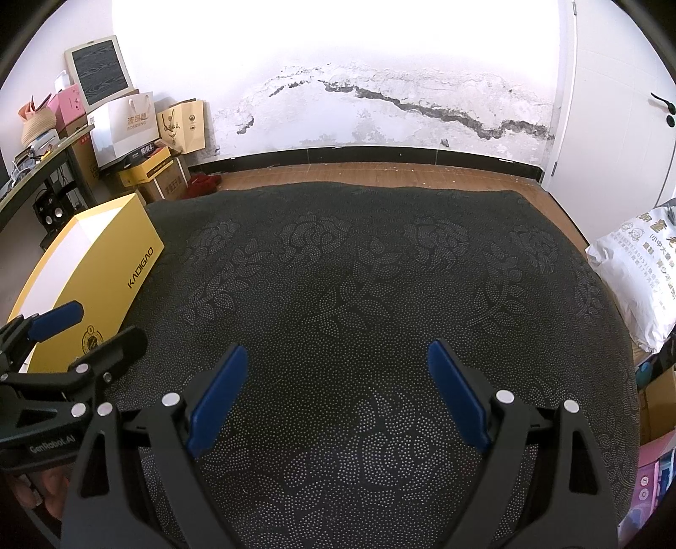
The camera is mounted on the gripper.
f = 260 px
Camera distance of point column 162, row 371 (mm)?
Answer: Maybe 214 mm.
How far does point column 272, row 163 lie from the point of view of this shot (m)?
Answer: Maybe 1.523 m.
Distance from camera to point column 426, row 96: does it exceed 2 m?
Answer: no
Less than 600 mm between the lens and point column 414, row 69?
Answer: no
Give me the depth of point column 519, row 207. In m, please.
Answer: I'd estimate 0.368 m.
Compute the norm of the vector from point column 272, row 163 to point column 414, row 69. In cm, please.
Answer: Best guess: 104.8 cm.
